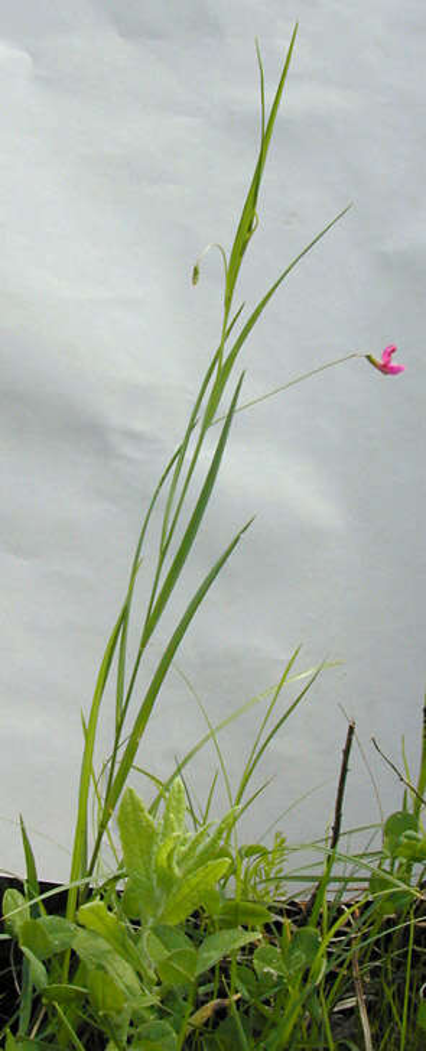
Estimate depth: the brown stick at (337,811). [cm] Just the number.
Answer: 76.3
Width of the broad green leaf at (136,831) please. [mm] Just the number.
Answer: 14
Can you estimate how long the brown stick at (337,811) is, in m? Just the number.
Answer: 0.087
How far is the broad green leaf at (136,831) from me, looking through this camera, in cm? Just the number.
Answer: 71.7
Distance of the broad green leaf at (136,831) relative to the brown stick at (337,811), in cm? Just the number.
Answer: 9.6
